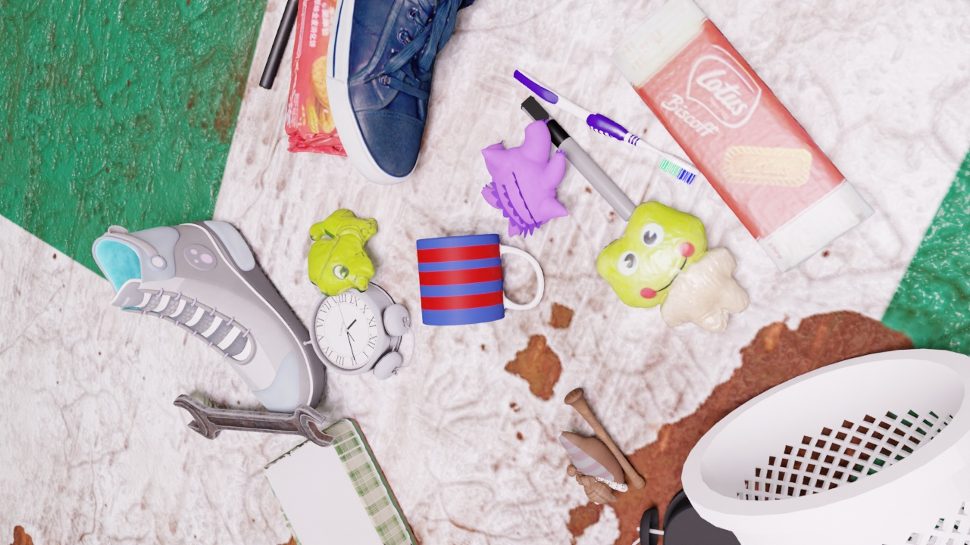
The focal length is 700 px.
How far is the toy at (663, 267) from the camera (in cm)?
55.9
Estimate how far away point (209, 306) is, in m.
0.660
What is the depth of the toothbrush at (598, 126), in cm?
59.0
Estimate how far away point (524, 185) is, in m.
0.575
